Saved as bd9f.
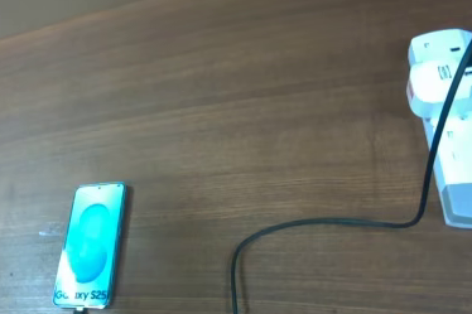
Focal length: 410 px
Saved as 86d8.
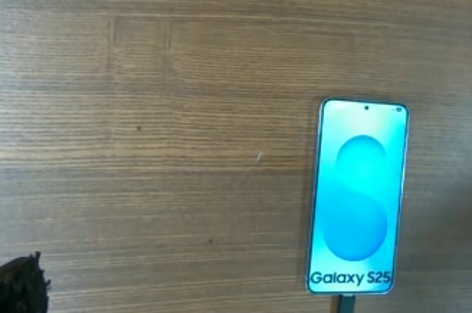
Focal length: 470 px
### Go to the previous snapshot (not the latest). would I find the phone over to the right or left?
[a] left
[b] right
a

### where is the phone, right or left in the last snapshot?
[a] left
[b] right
b

